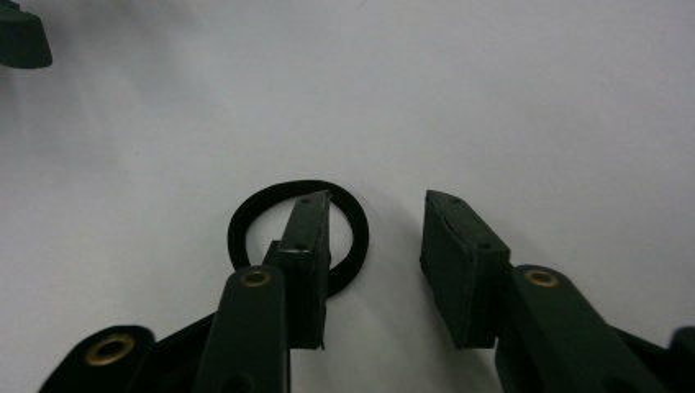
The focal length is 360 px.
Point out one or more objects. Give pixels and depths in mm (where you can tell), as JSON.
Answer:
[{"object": "black elastic ring", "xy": [248, 218]}, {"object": "white table sheet", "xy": [494, 99], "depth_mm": 143}]

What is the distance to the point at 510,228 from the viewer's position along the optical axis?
4.59 inches

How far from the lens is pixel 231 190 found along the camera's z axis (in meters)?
0.137

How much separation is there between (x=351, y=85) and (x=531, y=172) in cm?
8.1

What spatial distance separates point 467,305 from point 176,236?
0.106 metres

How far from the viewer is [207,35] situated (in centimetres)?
18.6

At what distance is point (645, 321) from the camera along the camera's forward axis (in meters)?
0.099

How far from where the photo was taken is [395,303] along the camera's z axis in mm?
110

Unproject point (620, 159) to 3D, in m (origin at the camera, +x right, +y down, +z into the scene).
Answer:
(0.095, -0.013, 0.123)

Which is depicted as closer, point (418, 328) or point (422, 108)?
point (418, 328)

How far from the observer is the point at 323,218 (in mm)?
84

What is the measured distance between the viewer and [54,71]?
0.616 feet

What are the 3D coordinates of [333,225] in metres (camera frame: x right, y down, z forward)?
(-0.005, 0.010, 0.125)

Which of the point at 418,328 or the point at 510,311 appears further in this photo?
the point at 418,328

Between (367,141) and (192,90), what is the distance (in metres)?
0.090

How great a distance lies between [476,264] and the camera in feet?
0.223

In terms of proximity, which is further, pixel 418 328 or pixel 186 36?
pixel 186 36

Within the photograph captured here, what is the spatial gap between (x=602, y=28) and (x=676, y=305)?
0.387 ft
